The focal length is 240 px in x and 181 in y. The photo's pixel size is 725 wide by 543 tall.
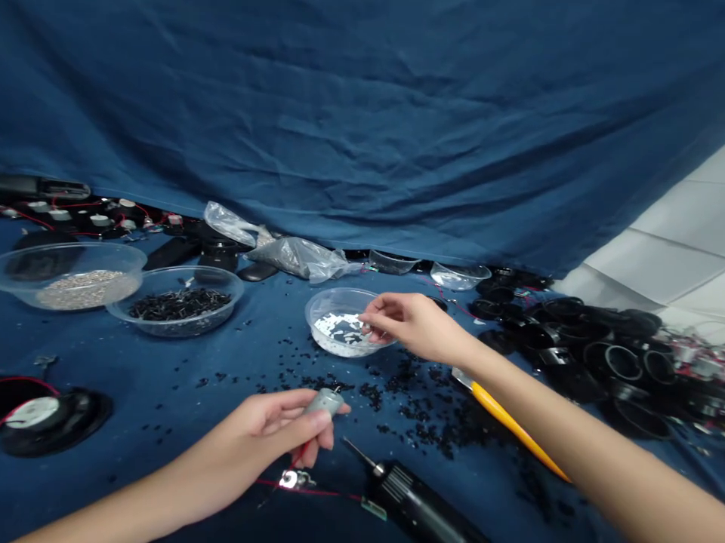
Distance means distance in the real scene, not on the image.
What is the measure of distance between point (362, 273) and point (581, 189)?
47.2 cm

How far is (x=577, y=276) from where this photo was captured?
63.5 centimetres

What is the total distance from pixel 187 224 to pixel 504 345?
70.5cm

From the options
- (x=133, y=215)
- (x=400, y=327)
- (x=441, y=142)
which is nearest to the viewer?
(x=400, y=327)

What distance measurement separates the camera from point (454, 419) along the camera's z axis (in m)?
0.281

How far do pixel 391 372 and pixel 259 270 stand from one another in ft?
1.109

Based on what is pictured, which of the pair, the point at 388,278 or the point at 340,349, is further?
the point at 388,278

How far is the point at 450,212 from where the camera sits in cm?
51.8

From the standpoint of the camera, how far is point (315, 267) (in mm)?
427

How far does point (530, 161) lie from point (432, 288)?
0.362 meters

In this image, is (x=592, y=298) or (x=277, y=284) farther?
(x=592, y=298)

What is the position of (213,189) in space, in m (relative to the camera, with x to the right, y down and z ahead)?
(-0.311, -0.227, 0.491)

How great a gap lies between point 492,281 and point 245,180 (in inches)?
25.07

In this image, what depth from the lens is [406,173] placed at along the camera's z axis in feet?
1.512

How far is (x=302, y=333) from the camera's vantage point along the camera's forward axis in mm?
348

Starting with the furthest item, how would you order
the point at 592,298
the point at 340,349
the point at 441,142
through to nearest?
1. the point at 592,298
2. the point at 441,142
3. the point at 340,349

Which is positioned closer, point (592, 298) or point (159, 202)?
point (159, 202)

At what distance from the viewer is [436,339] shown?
22.3cm

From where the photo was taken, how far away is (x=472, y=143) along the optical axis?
0.425m

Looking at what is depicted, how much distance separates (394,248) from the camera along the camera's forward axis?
1.845 ft

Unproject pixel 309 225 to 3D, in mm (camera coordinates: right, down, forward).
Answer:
(-119, -136, 534)

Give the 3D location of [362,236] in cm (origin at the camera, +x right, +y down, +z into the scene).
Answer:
(-0.1, -10.6, 55.6)

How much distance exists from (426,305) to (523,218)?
17.33 inches
